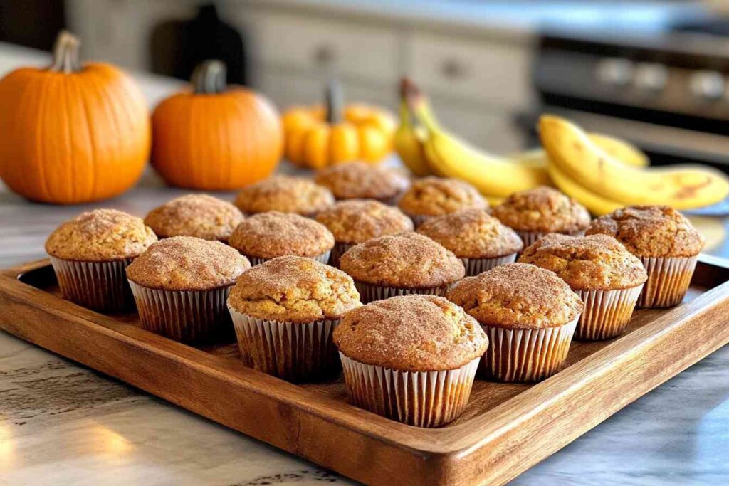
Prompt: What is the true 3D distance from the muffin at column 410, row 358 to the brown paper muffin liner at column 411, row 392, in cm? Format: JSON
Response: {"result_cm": 1.8}

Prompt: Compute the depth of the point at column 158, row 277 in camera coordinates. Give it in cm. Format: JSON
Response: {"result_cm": 80.8}

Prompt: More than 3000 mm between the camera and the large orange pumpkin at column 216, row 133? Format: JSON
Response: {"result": false}

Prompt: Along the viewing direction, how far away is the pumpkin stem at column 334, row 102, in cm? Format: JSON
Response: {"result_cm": 134.4}

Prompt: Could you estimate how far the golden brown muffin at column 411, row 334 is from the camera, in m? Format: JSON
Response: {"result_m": 0.712}

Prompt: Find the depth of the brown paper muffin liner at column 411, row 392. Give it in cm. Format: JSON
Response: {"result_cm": 71.1}

